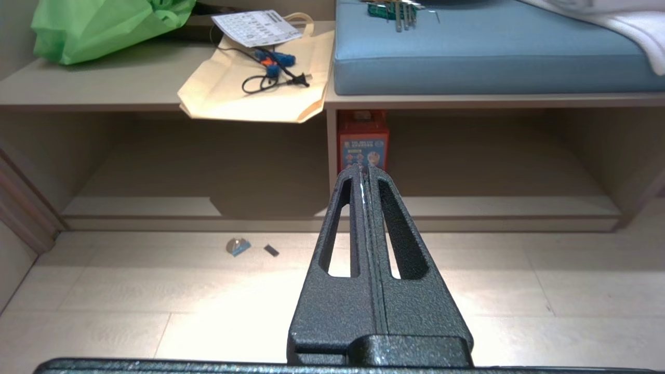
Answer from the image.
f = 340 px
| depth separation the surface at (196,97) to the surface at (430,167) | 38.7 cm. |
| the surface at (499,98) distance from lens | 69.4 cm. |
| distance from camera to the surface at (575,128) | 109.1 cm. |
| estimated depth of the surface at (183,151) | 114.1 cm. |
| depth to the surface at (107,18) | 81.8 cm. |
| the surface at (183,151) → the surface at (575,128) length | 129.5 cm. |
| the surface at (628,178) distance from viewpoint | 89.3 cm. |
